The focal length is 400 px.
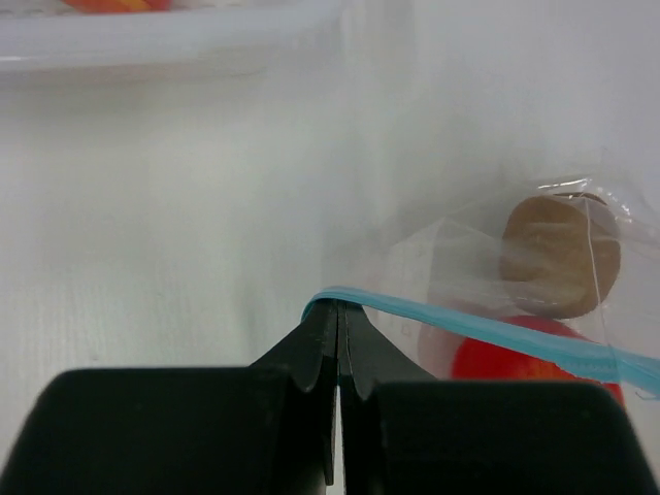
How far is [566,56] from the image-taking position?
0.274 metres

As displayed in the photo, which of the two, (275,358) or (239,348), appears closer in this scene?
(275,358)

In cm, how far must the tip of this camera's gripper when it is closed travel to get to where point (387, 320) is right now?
10.5

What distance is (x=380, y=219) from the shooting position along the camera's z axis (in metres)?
0.250

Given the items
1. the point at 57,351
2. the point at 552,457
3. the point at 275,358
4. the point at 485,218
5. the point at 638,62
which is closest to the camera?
the point at 552,457

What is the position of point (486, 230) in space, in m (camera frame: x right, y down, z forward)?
(0.097, -0.011, 0.259)

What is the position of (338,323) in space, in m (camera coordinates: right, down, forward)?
(0.001, 0.020, 0.109)

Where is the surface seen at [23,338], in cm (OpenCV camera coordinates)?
(-17.2, 5.0, 21.9)

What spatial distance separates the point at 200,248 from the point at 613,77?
0.987ft

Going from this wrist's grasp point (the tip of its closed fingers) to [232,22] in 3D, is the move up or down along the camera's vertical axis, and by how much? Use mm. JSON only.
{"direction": "up", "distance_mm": 100}

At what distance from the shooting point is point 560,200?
10.04 inches

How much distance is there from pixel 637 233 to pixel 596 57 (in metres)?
0.126

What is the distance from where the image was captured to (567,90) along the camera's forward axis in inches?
10.74

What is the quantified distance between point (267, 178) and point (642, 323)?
0.880ft

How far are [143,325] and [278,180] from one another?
114 mm

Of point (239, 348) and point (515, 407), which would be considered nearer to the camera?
point (515, 407)

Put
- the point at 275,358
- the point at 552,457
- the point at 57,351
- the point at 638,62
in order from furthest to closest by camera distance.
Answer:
the point at 638,62, the point at 57,351, the point at 275,358, the point at 552,457

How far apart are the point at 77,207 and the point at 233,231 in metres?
0.088

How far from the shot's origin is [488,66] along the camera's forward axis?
26.6 centimetres

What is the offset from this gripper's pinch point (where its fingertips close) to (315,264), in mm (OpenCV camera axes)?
(-13, -9, 94)

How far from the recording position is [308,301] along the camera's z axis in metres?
0.239

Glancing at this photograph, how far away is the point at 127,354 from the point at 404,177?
0.636ft

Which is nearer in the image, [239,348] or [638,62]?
[239,348]

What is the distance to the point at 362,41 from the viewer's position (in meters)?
0.255

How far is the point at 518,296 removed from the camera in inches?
9.95

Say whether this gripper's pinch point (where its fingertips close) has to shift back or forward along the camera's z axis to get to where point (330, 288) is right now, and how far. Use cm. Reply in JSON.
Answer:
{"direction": "forward", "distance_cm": 9.2}

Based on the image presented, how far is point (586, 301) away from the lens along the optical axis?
24.6 cm
